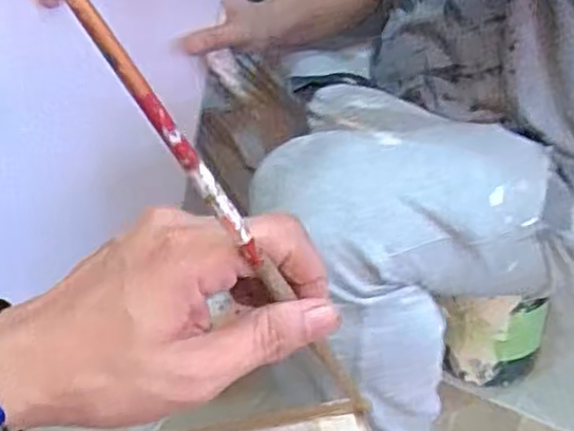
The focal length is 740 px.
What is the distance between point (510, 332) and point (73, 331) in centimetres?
81.2

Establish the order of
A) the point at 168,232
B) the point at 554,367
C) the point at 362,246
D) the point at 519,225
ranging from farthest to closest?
1. the point at 554,367
2. the point at 519,225
3. the point at 362,246
4. the point at 168,232

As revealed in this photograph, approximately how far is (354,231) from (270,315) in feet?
0.85

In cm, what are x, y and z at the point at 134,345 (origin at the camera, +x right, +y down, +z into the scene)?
(-5.8, 5.0, 28.7)

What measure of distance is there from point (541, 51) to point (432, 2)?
13.6 cm

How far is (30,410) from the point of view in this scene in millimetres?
296

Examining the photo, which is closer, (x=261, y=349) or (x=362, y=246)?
(x=261, y=349)

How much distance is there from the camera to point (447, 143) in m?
0.63

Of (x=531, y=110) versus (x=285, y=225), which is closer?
(x=285, y=225)

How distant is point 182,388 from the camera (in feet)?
0.95

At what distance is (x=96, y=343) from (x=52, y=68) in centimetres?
42.2

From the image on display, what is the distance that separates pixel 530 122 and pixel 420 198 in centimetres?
19.5

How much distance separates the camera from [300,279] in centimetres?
32.3

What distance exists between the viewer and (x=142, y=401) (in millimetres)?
292

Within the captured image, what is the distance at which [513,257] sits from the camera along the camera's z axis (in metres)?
0.68

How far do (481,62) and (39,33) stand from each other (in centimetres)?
41.3

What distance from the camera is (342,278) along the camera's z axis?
1.891 feet

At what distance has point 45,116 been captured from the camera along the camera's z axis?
2.222ft

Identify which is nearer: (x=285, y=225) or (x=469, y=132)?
(x=285, y=225)

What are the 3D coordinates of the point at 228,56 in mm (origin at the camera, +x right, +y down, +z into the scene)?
(-59, -160, 745)

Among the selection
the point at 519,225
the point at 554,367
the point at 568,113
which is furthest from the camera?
the point at 554,367

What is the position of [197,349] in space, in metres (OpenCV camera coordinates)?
(-0.035, 0.053, 0.297)

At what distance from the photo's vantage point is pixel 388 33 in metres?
0.85
